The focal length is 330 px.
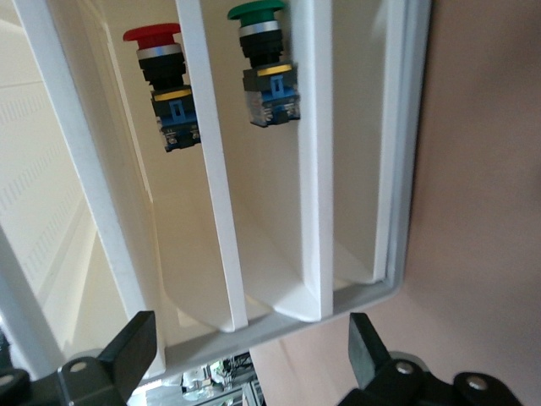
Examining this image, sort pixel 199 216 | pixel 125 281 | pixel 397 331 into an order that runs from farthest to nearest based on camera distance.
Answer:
pixel 199 216 → pixel 397 331 → pixel 125 281

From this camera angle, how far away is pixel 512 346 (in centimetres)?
20.7

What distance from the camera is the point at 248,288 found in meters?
0.31

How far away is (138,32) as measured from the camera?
196 millimetres

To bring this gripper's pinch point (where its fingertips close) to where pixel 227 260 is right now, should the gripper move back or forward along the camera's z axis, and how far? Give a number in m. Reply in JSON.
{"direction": "forward", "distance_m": 0.061}

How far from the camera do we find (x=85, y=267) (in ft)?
1.09

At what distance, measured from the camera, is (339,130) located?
0.971ft

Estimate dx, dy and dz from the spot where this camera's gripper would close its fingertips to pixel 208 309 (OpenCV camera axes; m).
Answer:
(-0.046, 0.028, 0.120)

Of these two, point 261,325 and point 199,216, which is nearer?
point 261,325

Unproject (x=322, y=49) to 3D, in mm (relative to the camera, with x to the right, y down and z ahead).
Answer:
(27, -88, 182)

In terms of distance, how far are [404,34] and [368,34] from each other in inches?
1.04

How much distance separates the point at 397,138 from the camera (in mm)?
246

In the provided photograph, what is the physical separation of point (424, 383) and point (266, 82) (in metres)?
0.19

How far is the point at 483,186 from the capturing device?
0.670 ft

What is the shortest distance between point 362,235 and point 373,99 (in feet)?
0.40

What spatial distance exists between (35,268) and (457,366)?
0.32 m

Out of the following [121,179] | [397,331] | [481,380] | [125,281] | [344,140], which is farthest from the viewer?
[397,331]

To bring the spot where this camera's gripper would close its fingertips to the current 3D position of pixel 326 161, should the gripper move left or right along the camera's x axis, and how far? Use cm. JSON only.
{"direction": "right", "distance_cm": 4.4}

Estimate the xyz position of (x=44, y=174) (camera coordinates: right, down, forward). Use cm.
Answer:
(-20.2, -2.8, 28.7)

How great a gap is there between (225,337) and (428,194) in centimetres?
19.4

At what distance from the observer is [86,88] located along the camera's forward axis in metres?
0.16

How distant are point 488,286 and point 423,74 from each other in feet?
0.50

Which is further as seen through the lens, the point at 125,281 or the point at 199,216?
the point at 199,216

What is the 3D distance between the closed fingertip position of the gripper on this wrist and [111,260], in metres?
0.09

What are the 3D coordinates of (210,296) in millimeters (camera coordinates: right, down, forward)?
(-58, 83, 301)

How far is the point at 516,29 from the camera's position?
0.556ft

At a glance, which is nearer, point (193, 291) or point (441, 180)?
point (441, 180)
